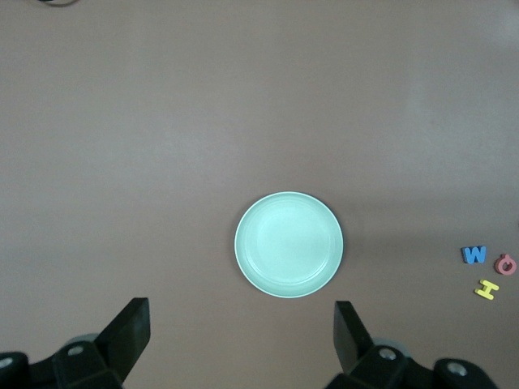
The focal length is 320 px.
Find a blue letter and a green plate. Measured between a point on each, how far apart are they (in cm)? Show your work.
Blue letter: at (471, 253), depth: about 58.5 cm
Green plate: at (289, 245), depth: about 60.2 cm
Offset across the image: about 34.2 cm
Depth offset = 60.2 - 58.5 = 1.7 cm
Total distance = sqrt(offset across the image^2 + depth offset^2) = sqrt(34.2^2 + 1.7^2) = 34.2 cm
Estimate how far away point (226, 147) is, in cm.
59.8
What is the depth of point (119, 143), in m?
0.607
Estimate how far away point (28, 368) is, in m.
0.101
